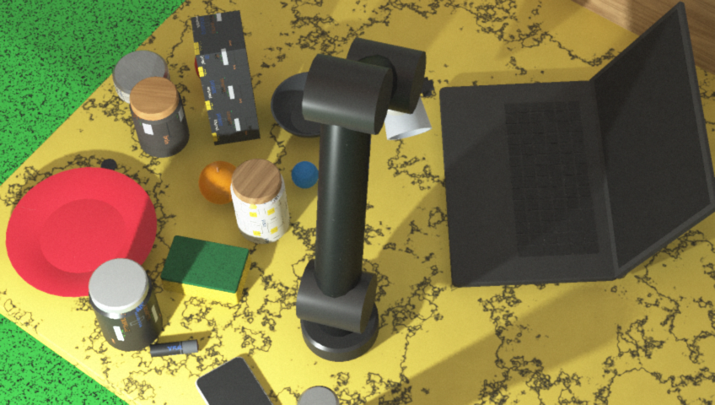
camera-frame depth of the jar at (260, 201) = 2.2 m.
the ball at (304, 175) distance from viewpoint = 2.3 m.
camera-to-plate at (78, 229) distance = 2.3 m.
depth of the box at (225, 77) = 2.2 m.
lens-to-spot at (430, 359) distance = 2.2 m.
